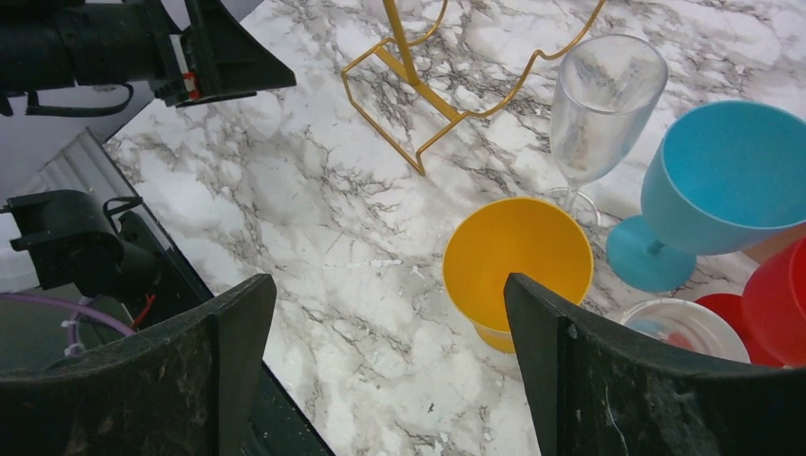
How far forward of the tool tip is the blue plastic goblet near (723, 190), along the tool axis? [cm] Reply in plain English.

12 centimeters or so.

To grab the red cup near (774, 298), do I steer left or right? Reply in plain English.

Right, as far as I can tell.

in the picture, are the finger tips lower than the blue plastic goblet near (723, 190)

Yes.

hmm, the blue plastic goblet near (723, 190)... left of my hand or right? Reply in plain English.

The answer is right.

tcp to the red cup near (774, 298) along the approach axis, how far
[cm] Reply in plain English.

Roughly 3 centimeters.

